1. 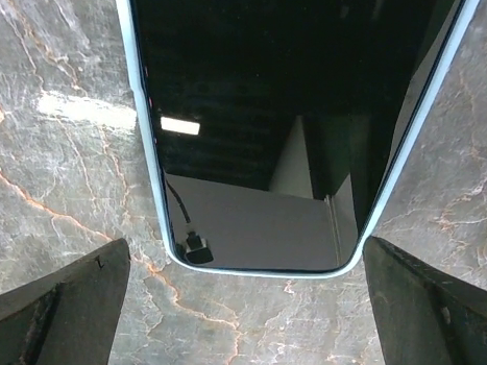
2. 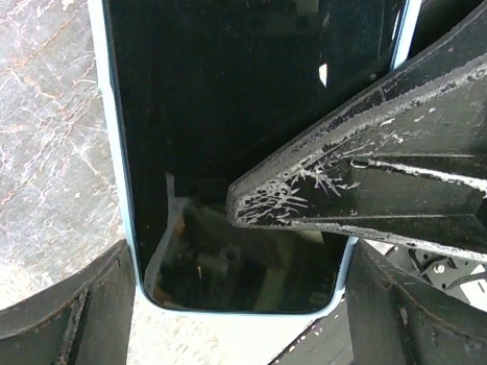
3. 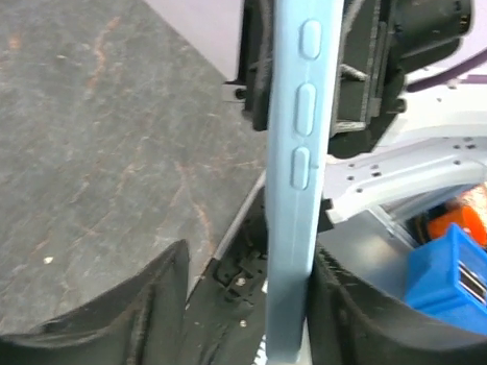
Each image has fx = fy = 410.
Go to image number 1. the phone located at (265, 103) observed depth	11.0 cm.
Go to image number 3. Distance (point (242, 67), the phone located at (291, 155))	11.4 cm.
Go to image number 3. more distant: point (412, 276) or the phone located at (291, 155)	Point (412, 276).
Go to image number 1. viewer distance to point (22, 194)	15.8 cm.
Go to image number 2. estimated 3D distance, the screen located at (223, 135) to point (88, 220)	24.9 cm.
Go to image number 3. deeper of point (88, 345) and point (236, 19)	Point (236, 19).
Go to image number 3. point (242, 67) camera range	20.2 cm.
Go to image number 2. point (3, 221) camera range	30.5 cm.
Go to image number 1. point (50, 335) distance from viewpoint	9.4 cm.
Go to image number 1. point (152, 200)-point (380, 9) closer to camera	Point (380, 9).
